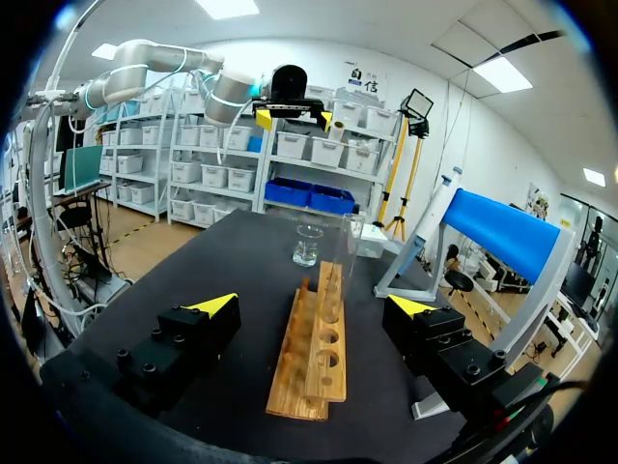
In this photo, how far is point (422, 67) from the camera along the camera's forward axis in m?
1.759

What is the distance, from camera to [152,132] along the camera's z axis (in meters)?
1.709

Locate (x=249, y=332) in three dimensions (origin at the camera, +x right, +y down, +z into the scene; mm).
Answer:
(-95, 159, 266)

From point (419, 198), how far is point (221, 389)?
8.810 feet

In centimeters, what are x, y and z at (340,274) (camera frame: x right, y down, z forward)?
(2.7, 4.7, 19.5)

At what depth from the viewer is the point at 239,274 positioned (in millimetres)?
401

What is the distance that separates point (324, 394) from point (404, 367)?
186 mm

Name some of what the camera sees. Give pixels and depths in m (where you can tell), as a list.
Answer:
- rack (314, 342): 0.180 m
- beaker (307, 245)

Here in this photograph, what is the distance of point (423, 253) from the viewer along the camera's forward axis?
2.543 meters

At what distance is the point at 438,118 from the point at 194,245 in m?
2.861

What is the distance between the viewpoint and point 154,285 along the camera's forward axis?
0.939 feet

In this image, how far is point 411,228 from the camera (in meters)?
2.471

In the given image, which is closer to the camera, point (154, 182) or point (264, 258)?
point (264, 258)

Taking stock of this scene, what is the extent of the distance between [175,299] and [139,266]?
63.91 inches

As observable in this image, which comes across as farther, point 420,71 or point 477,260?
point 477,260

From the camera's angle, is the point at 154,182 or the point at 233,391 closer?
the point at 233,391

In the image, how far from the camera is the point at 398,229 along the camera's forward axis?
1977 mm

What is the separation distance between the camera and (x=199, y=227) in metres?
2.201
